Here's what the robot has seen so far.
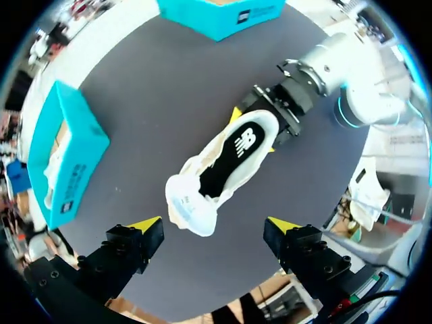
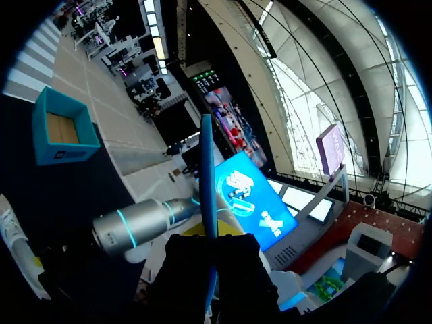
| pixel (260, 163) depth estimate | 7.428m |
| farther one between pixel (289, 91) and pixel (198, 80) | pixel (198, 80) |
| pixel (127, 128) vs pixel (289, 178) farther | pixel (289, 178) |
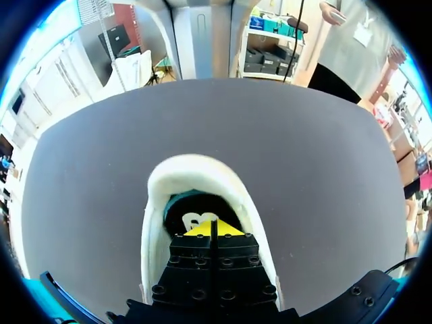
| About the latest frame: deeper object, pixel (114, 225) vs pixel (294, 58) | pixel (294, 58) |
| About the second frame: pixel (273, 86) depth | 5.813m |
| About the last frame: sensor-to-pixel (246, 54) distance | 1.248m |
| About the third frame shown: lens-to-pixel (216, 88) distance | 0.280m |
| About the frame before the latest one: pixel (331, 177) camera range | 1.745m |
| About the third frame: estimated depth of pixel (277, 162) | 0.198m |
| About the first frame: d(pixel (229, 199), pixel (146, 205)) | 0.209m |
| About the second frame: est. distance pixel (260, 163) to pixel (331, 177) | 5.719m |
